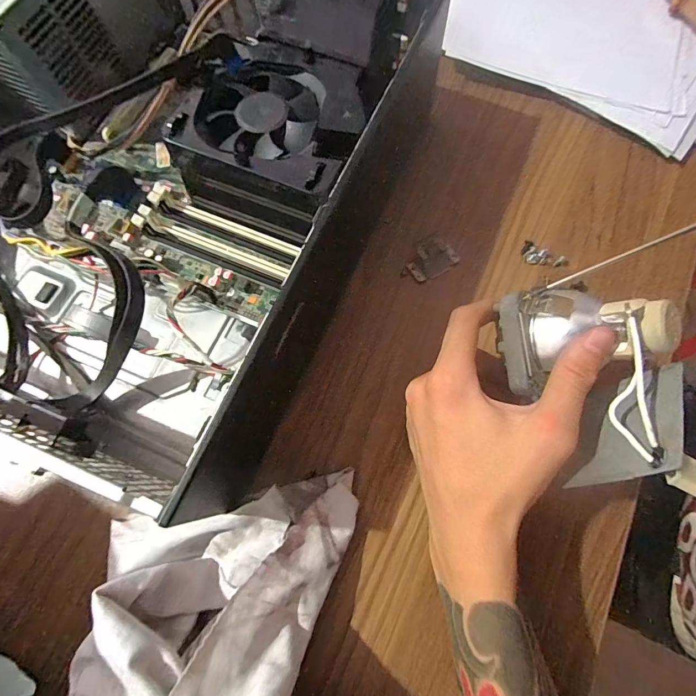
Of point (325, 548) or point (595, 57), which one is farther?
point (595, 57)

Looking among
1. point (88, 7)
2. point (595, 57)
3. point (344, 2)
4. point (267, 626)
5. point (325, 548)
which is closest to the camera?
point (267, 626)

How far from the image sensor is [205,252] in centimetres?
30.7

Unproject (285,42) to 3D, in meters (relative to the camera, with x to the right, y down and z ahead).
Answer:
(-0.043, -0.213, 0.285)

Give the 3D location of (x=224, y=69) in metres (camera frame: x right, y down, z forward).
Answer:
(-0.085, -0.193, 0.284)

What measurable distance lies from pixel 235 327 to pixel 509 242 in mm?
227

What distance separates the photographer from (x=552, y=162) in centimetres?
34.4

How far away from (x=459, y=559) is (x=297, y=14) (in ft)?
1.185

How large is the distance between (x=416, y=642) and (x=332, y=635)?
0.172 feet

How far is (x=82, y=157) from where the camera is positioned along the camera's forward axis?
0.332m

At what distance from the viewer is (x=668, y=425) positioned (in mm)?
177

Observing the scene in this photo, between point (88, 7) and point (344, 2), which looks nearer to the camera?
point (344, 2)

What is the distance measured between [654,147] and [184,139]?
0.379 m

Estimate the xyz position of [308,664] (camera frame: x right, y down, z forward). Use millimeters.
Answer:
(-23, 189, 230)

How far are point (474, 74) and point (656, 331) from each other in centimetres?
31.0

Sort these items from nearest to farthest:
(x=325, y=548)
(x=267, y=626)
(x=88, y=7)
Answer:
(x=267, y=626)
(x=325, y=548)
(x=88, y=7)

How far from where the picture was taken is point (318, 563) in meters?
0.229

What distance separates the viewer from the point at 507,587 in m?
0.181

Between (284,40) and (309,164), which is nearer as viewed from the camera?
(309,164)

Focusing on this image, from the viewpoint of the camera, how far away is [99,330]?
27.9 cm

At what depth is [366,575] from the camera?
9.77 inches

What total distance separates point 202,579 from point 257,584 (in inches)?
1.55

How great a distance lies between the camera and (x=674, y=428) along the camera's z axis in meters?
0.174
